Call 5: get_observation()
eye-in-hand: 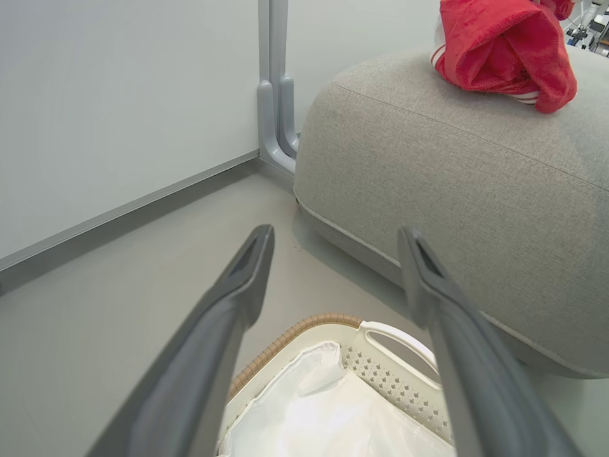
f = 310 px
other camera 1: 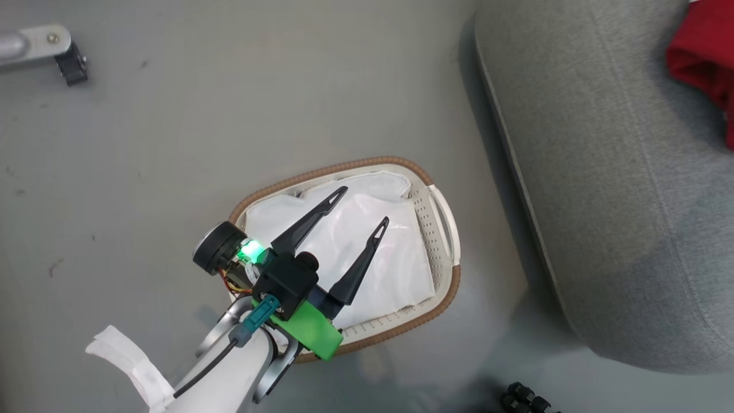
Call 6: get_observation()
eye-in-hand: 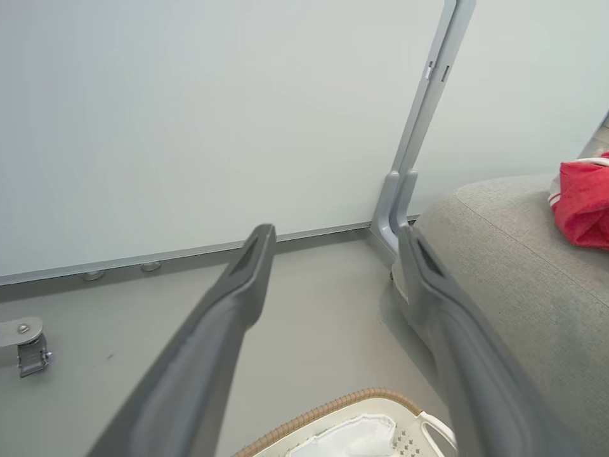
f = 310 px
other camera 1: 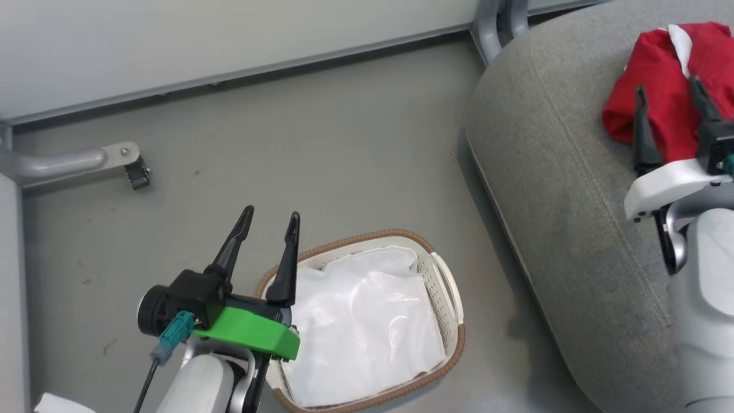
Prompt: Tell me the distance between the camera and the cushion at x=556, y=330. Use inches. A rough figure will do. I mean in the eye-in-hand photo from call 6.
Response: 14 inches

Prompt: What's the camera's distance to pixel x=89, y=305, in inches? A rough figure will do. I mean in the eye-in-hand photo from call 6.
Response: 22 inches

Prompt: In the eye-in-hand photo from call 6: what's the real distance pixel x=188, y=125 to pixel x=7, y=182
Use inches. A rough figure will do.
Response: 10 inches

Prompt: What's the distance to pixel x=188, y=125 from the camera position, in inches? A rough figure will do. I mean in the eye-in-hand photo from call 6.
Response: 19 inches

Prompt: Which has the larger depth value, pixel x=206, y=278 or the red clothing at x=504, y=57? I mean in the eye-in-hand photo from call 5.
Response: pixel x=206, y=278

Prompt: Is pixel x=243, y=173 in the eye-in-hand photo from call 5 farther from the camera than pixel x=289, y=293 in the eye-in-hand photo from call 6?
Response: yes

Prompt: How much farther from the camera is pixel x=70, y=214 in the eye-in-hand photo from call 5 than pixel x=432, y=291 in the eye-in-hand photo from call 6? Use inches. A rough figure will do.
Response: 16 inches

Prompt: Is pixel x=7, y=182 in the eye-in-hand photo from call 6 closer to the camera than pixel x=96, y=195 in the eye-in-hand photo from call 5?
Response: yes

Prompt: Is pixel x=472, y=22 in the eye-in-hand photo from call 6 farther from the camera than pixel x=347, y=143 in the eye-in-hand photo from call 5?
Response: yes

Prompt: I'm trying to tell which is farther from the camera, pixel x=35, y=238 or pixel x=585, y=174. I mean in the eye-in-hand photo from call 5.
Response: pixel x=35, y=238

